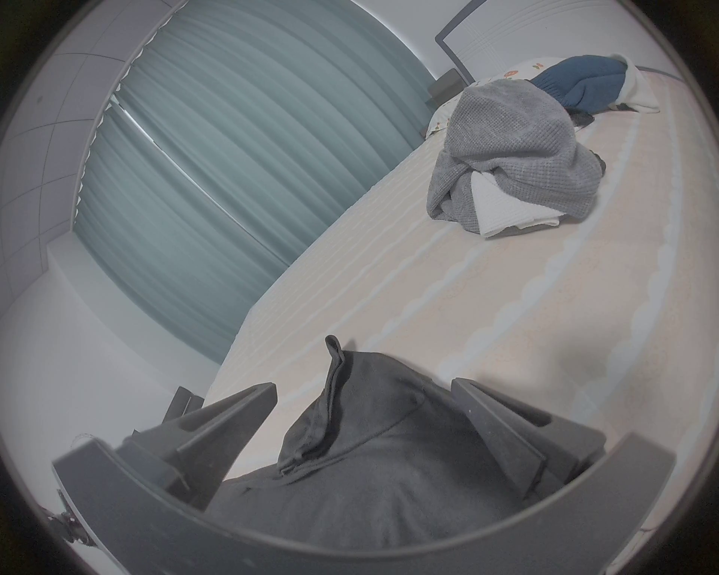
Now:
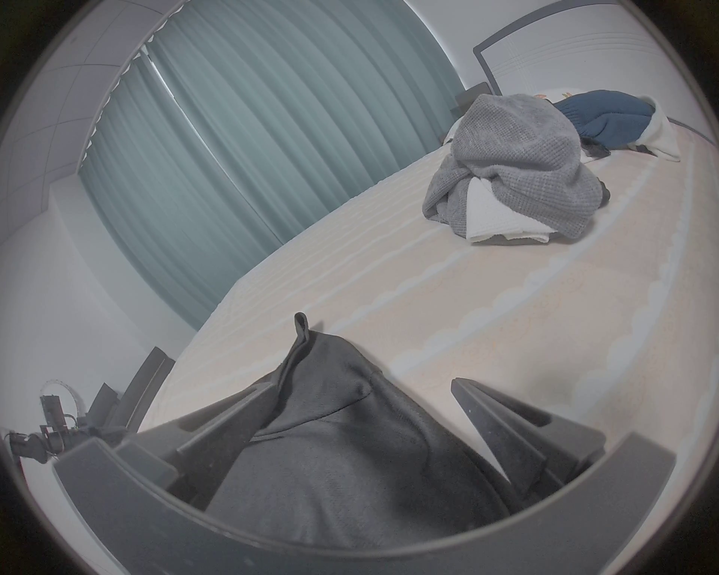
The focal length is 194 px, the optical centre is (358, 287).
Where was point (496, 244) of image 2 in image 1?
[510, 235]
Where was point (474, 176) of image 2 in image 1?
[474, 171]
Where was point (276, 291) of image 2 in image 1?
[295, 315]
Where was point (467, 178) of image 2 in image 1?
[467, 173]
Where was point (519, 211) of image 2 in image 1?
[527, 200]
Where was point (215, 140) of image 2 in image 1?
[204, 176]
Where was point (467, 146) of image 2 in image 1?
[462, 142]
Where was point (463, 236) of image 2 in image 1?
[476, 232]
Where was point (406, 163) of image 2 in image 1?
[394, 164]
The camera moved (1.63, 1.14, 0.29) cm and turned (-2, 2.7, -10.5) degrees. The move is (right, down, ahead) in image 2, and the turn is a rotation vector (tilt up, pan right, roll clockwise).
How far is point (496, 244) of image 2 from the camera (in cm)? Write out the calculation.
Same point in image 1: (510, 235)
Lens distortion: too large to triangulate
Estimated depth ≈ 15.6 cm
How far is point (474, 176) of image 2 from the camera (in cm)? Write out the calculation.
Same point in image 1: (474, 171)
Lens distortion: too large to triangulate
Estimated depth ≈ 18.2 cm
